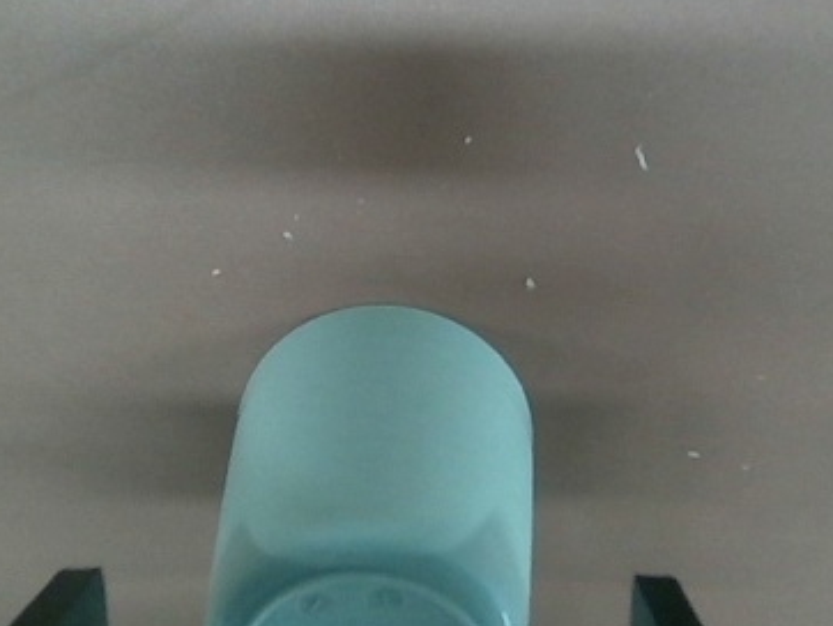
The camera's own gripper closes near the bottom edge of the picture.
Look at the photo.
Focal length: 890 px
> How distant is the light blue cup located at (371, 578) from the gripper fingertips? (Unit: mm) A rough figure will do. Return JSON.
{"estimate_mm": 23}
